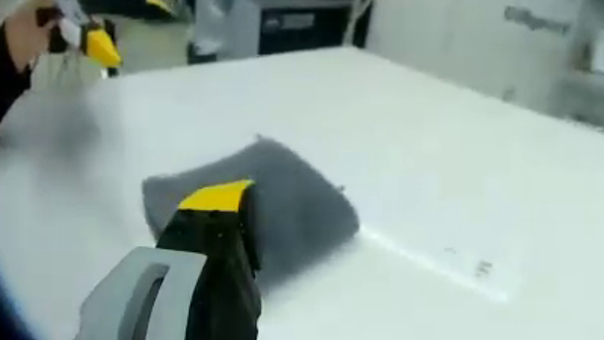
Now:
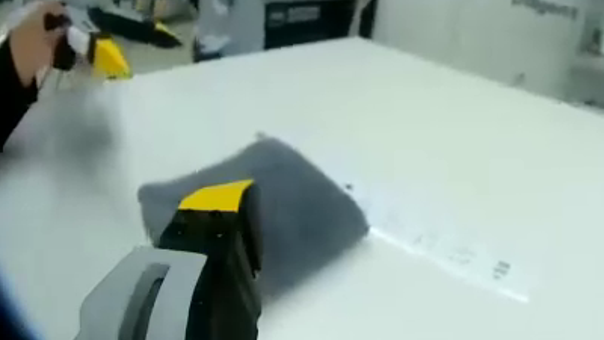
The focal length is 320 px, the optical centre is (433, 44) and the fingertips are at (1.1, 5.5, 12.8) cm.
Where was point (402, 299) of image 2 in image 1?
[391, 296]
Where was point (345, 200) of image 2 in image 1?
[339, 200]
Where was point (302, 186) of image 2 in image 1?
[299, 186]
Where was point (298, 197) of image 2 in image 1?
[295, 196]
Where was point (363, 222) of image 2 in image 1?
[355, 222]
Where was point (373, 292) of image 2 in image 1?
[364, 288]
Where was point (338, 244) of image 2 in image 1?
[331, 241]
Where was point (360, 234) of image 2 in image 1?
[352, 233]
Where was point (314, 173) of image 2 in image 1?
[312, 174]
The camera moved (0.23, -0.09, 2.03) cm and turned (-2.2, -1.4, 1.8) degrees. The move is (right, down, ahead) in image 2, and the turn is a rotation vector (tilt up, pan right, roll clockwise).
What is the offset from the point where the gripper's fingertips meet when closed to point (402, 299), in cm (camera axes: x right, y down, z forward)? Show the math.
Same point in image 1: (391, 296)
Lens distortion: large, but it has little effect on this depth
With the camera's turn undone = (391, 296) rotated by (2.2, 1.4, -1.8) degrees = (408, 277)
Shift in y = 277 − 299 = -22 px
Pixels from centre = 277 − 44 = 233 px
Depth = (focal length × move down − pixels from centre × move ahead) / shift = (320 × (-0.09) − 233 × 2.03) / (-22) = (-28.8 − 472.99) / (-22) = -501.79 / (-22) = 22.8 cm
Right of the camera ≈ -3.0 cm
Down from the camera ≈ 23.9 cm
From the fingertips = (right, down, depth) − fingertips = (-3.0, 23.9, 22.8) − (1.1, 5.5, 12.8) = (-4.1, 18.4, 10.0) cm
Between the fingers? no
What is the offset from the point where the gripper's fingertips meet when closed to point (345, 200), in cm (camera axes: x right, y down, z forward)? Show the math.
Same point in image 1: (339, 200)
Lens distortion: too large to triangulate
Depth ≈ 29.0 cm
Right of the camera ≈ -9.1 cm
Down from the camera ≈ 15.9 cm
From the fingertips = (right, down, depth) − fingertips = (-9.1, 15.9, 29.0) − (1.1, 5.5, 12.8) = (-10.2, 10.4, 16.2) cm
Between the fingers? no
